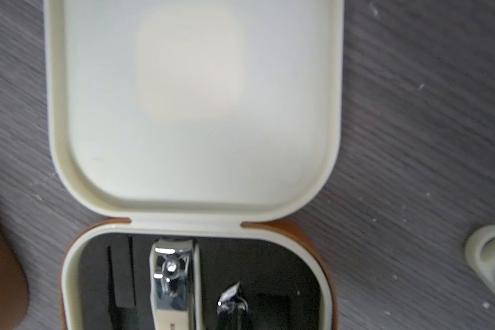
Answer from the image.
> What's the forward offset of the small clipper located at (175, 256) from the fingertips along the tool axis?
The remaining forward travel before the fingers are even with the small clipper located at (175, 256) is 9 mm.
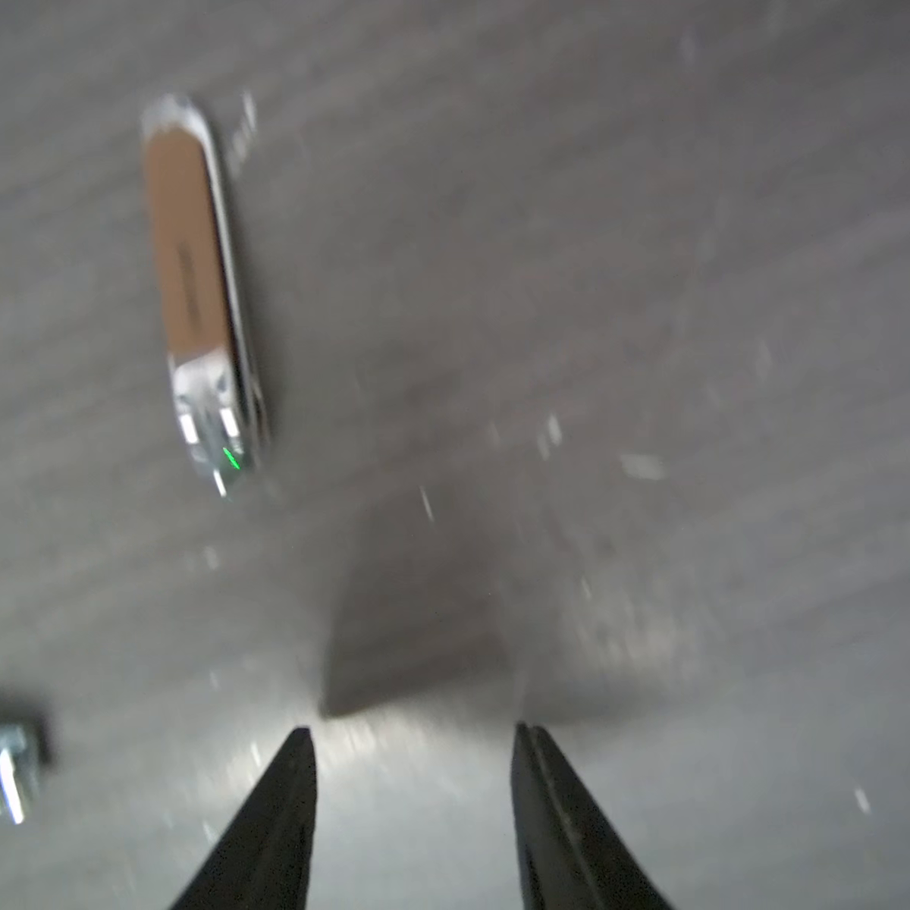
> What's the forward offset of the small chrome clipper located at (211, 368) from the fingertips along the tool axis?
The remaining forward travel before the fingers are even with the small chrome clipper located at (211, 368) is 23 mm.
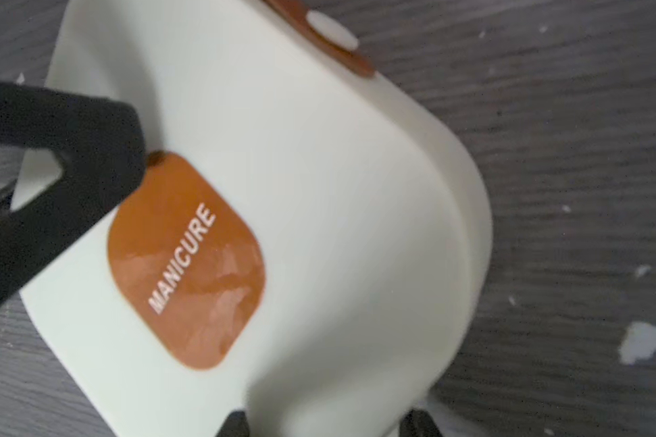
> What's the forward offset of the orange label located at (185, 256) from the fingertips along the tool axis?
The remaining forward travel before the fingers are even with the orange label located at (185, 256) is 14 mm.
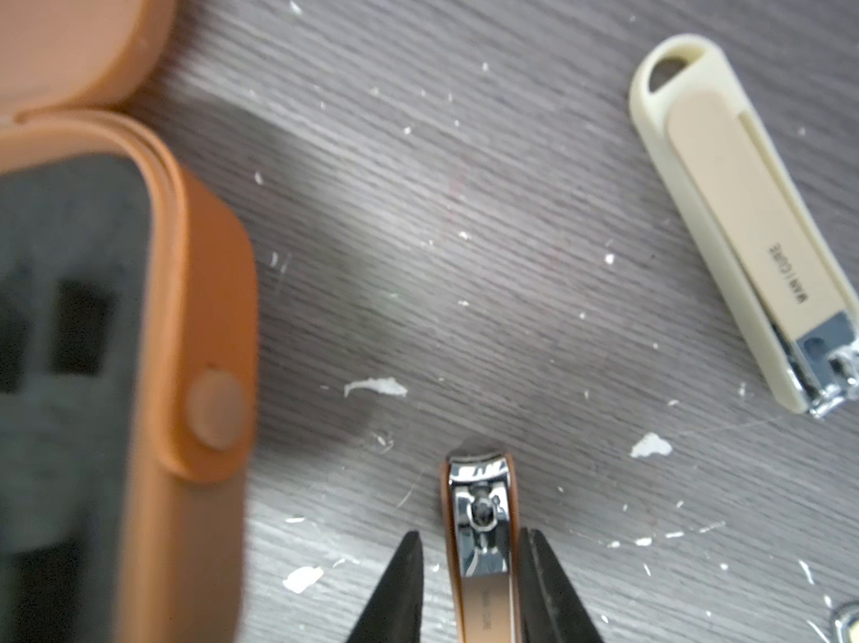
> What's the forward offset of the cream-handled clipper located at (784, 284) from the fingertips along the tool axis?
The remaining forward travel before the fingers are even with the cream-handled clipper located at (784, 284) is 14 mm.
